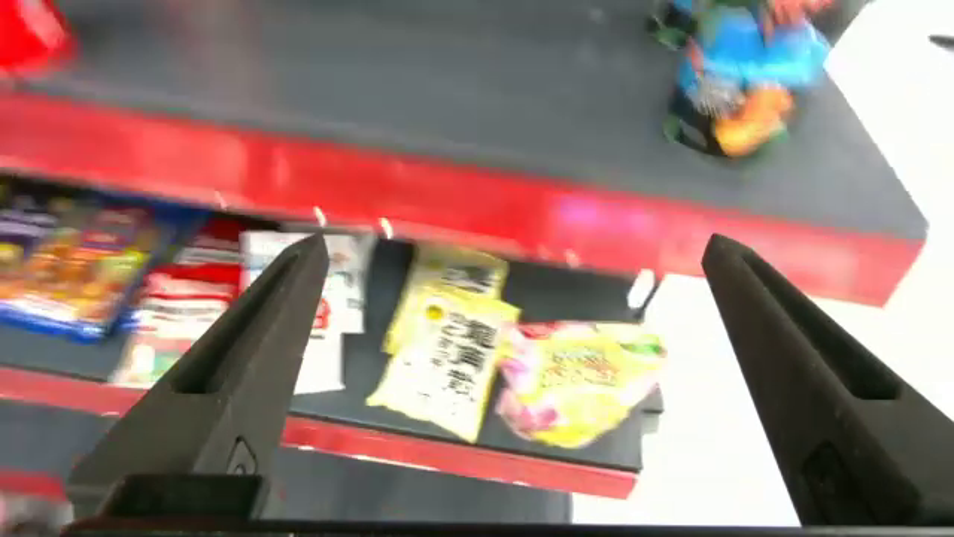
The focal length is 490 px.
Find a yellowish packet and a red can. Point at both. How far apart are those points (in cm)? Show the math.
Yellowish packet: pixel (436, 385), depth ~ 59.7 cm
Red can: pixel (35, 35), depth ~ 24.3 cm
Difference across the image ~ 30.9 cm
Depth difference = 59.7 - 24.3 = 35.4 cm
Straight-line distance = sqrt(difference across the image**2 + depth difference**2) = sqrt(30.9**2 + 35.4**2) = 47.0 cm
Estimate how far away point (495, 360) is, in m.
0.631
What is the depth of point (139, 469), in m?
0.063
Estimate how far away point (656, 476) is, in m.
1.144
